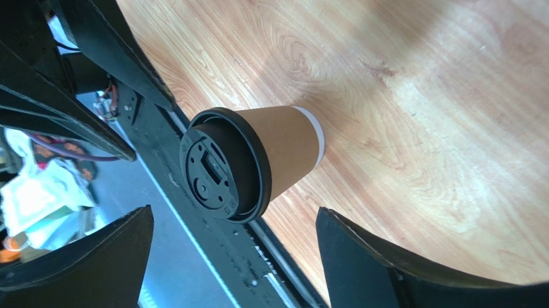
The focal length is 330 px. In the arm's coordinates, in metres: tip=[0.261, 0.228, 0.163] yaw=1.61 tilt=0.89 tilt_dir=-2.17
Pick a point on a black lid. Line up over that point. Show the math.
Black lid: pixel (223, 158)
Spot straight below the gripper: (376, 142)
Gap right in the image: about -0.057 m
Gap up in the image: about 0.001 m
Image right, in the arm's axes = (cos(yaw), sin(yaw)) = (cos(1.61), sin(1.61)) = (-0.039, 0.999)
Image up, in the arm's axes = (-sin(yaw), cos(yaw)) = (-0.999, -0.039)
Move = gap right * image right + gap up * image up = -0.057 * (-0.039, 0.999) + 0.001 * (-0.999, -0.039) = (0.001, -0.057) m
Target = tip + move = (0.261, 0.228) + (0.001, -0.057) = (0.262, 0.171) m
Distance to move = sqrt(0.001^2 + (-0.057)^2) = 0.057 m
Already lined up (within 0.02 m)? 0.057 >= 0.02, so no
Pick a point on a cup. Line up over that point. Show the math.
Cup: pixel (253, 149)
Spot straight below the gripper: (376, 142)
Gap right in the image: about -0.043 m
Gap up in the image: about 0.008 m (measured parallel to the ground, though from here the point appears below the landing spot)
Image right, in the arm's axes = (cos(yaw), sin(yaw)) = (cos(1.61), sin(1.61)) = (-0.039, 0.999)
Image up, in the arm's axes = (-sin(yaw), cos(yaw)) = (-0.999, -0.039)
Move = gap right * image right + gap up * image up = -0.043 * (-0.039, 0.999) + 0.008 * (-0.999, -0.039) = (-0.006, -0.043) m
Target = tip + move = (0.261, 0.228) + (-0.006, -0.043) = (0.255, 0.185) m
Distance to move = sqrt((-0.006)^2 + (-0.043)^2) = 0.043 m
Already lined up (within 0.02 m)? 0.043 >= 0.02, so no
